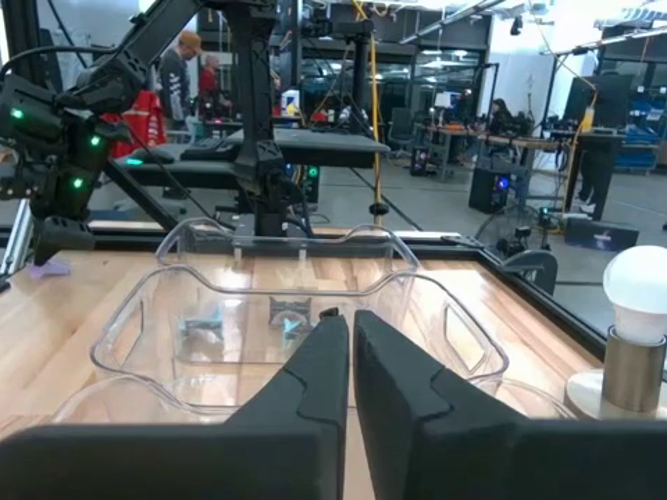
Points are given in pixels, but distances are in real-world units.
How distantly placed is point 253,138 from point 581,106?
368.0 centimetres

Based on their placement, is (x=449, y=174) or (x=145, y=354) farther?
(x=449, y=174)

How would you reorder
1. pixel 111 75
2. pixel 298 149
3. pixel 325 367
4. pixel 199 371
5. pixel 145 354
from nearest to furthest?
pixel 325 367, pixel 145 354, pixel 199 371, pixel 111 75, pixel 298 149

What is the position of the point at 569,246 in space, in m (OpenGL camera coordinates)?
(1.785, 0.026, -3.497)

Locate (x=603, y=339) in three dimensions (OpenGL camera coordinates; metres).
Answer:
(0.310, -0.103, -0.528)

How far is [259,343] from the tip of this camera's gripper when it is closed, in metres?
0.383

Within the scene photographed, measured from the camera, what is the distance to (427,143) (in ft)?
16.032

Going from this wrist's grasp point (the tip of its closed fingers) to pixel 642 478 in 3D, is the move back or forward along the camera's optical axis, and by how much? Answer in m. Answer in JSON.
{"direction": "back", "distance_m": 0.073}

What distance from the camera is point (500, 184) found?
3836mm

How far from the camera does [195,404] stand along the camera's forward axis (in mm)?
374

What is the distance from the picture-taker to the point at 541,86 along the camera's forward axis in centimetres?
453.4

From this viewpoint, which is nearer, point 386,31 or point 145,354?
point 145,354

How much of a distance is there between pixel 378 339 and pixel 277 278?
1.880 feet

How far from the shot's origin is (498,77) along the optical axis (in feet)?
15.119

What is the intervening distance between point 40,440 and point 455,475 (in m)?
0.042

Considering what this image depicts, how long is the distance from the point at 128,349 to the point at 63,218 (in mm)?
327

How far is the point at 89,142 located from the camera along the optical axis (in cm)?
53.3

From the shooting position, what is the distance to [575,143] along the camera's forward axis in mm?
3567

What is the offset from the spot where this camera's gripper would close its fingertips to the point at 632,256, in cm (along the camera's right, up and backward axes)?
(23.5, 1.4, -26.2)

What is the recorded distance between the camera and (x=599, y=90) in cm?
359.8

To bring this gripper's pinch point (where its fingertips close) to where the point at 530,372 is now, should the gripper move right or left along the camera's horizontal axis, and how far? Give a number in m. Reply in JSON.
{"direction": "right", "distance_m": 0.198}

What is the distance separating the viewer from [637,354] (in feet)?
1.217

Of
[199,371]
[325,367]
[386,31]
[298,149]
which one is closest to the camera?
[325,367]

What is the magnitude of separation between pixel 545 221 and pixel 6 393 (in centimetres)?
366.6

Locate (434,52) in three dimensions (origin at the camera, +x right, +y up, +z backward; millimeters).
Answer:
(1027, 2029, -4661)

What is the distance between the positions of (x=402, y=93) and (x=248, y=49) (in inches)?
174.65

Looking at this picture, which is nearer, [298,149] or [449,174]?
[298,149]
